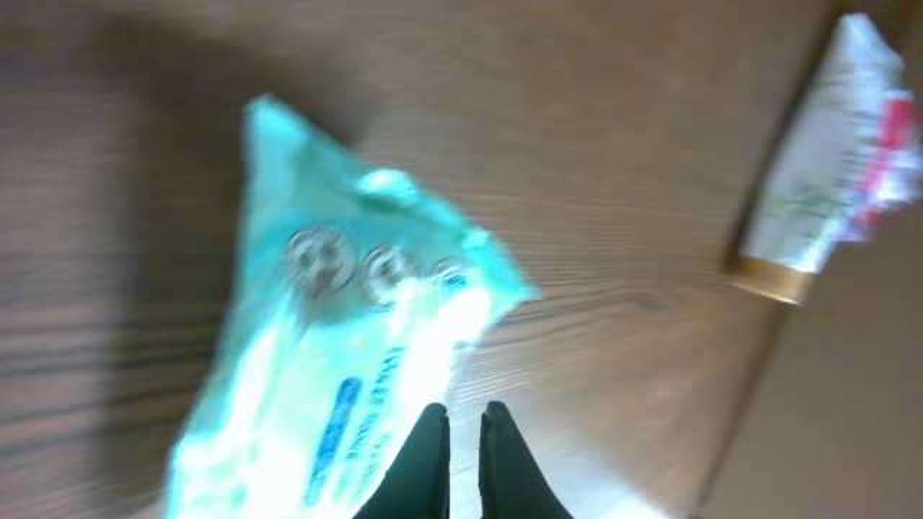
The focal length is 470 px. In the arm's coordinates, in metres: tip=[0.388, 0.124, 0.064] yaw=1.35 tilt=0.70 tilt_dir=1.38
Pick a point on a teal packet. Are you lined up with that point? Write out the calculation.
Teal packet: pixel (377, 281)
Where the gripper would land if lowered vertically: (307, 298)
Error right in the image ≈ 0.001 m
Error up in the image ≈ 0.022 m
Image right, in the arm's axes = (cos(yaw), sin(yaw)) = (cos(1.35), sin(1.35)) = (0.219, 0.976)
Image up, in the arm's axes = (-sin(yaw), cos(yaw)) = (-0.976, 0.219)
Move = error right × image right + error up × image up = 0.001 × (0.219, 0.976) + 0.022 × (-0.976, 0.219) = (-0.021, 0.006) m
Target = tip + move = (0.388, 0.124) + (-0.021, 0.006) = (0.367, 0.130) m
Distance to move = √((-0.021)² + 0.006²) = 0.022 m
Lined up (within 0.02 m)? 0.022 ≥ 0.02, so no
